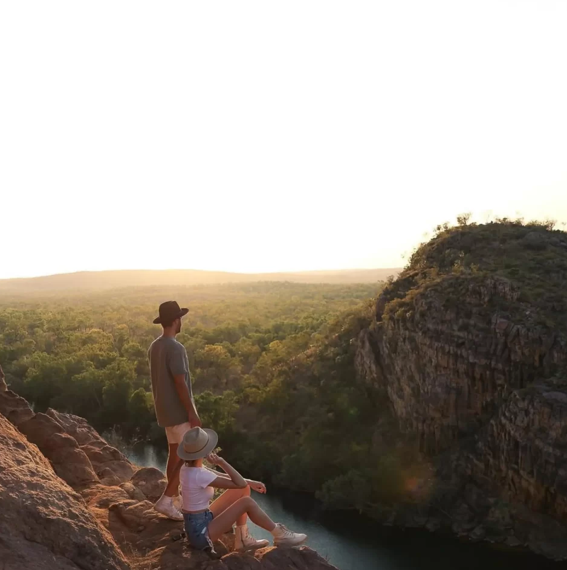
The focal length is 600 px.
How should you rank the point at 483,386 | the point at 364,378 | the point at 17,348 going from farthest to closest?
the point at 17,348
the point at 364,378
the point at 483,386

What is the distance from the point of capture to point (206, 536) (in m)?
7.52

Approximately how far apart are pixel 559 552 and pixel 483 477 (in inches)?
225

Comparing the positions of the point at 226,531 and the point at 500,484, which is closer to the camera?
the point at 226,531

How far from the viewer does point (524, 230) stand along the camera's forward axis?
143 feet

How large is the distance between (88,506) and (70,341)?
56391 millimetres

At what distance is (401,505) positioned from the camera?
33.6 meters

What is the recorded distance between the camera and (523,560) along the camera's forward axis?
28598 mm

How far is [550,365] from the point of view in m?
33.0

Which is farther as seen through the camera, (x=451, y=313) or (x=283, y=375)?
(x=283, y=375)

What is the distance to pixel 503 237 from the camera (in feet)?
140

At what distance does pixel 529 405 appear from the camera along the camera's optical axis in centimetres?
3176

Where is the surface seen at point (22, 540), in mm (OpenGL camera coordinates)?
(-2633, -2573, -6066)

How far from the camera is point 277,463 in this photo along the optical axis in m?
40.6

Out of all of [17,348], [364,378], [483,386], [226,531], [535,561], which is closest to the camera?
[226,531]

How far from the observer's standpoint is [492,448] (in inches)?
1319

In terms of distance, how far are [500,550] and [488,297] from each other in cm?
1417

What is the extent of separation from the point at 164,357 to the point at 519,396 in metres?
28.8

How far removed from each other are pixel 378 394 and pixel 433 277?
363 inches

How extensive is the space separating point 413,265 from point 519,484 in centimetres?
1905

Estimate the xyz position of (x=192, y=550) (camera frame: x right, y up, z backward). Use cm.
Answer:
(-115, -336, -761)

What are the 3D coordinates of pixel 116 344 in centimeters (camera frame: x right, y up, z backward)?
(-1784, -637, -6436)

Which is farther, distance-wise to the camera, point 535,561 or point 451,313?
point 451,313
